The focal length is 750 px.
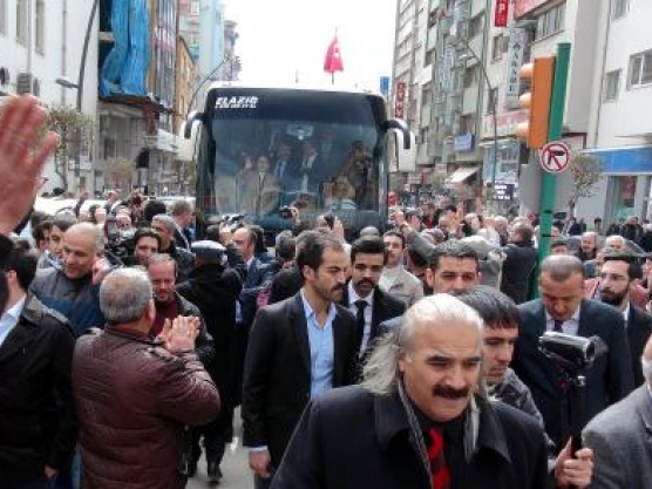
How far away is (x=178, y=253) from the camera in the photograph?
23.6 feet

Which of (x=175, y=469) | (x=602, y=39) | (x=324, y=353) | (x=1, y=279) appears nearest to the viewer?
(x=1, y=279)

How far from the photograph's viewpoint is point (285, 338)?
4.29 m

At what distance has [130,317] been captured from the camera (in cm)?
353

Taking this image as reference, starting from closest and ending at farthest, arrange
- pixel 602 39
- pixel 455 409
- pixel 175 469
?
1. pixel 455 409
2. pixel 175 469
3. pixel 602 39

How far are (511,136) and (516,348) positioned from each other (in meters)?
40.4

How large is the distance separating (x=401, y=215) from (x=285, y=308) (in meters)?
8.05

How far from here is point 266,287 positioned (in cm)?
630

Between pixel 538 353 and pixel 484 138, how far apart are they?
152 feet

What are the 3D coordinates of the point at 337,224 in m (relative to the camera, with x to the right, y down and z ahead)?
(0.12, -0.23, 8.68)

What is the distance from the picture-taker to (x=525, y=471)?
7.83 feet

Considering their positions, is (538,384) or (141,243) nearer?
(538,384)

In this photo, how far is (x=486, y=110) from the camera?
50.4 m

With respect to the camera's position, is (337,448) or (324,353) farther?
(324,353)

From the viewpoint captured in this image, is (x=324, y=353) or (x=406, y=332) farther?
(x=324, y=353)

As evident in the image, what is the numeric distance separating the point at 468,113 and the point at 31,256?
53655 millimetres

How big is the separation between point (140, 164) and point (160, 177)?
40.3m

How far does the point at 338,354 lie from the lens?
174 inches

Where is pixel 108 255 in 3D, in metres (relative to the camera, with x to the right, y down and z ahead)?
(-1.82, 0.09, 6.20)

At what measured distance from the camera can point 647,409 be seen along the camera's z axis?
284cm

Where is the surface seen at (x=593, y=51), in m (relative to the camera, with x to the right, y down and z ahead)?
(12.18, -8.82, 35.27)

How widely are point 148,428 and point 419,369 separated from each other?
68.8 inches

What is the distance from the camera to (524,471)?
2384mm
